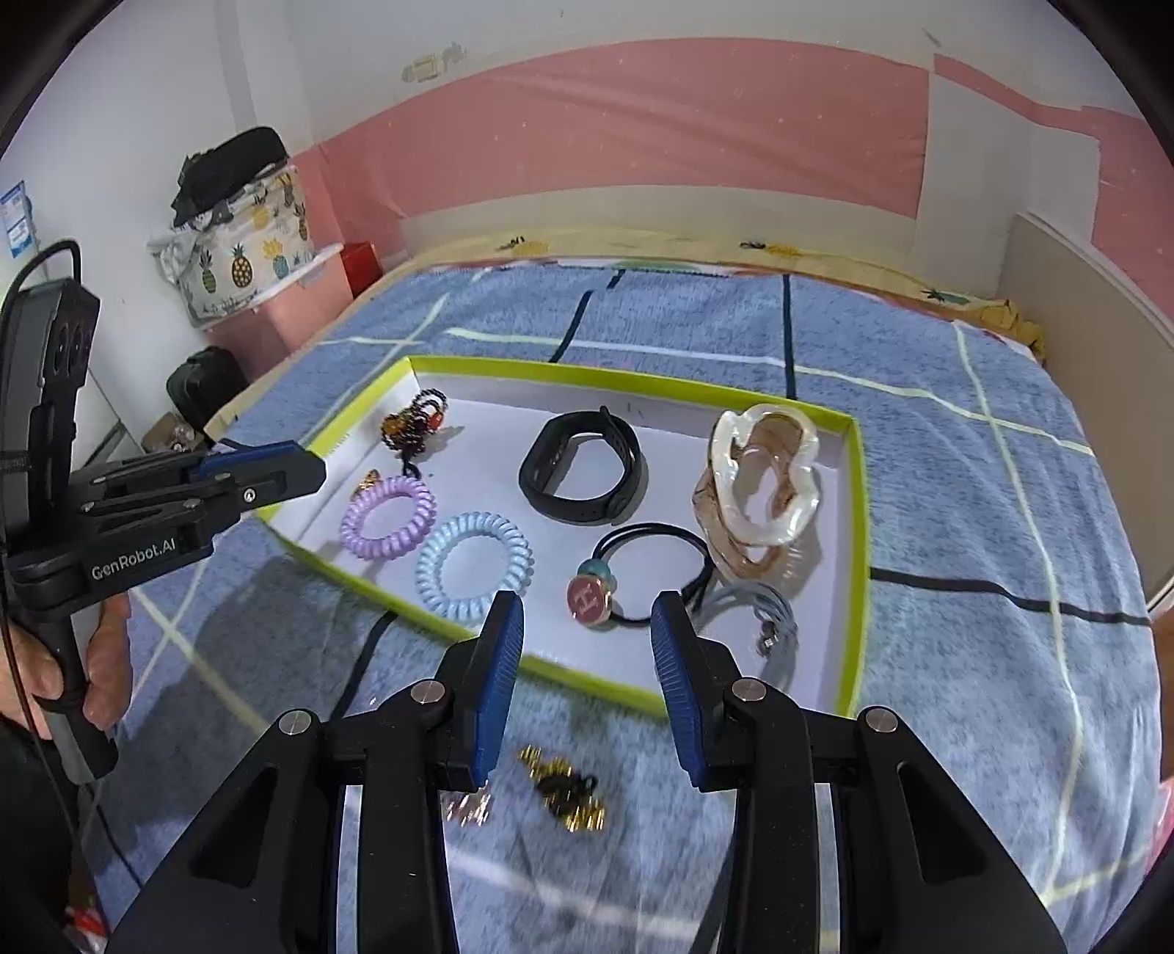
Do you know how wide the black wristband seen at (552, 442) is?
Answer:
5.8 cm
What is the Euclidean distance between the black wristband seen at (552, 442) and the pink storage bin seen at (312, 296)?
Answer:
134.8 cm
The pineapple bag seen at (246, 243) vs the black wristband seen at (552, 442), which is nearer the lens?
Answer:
The black wristband
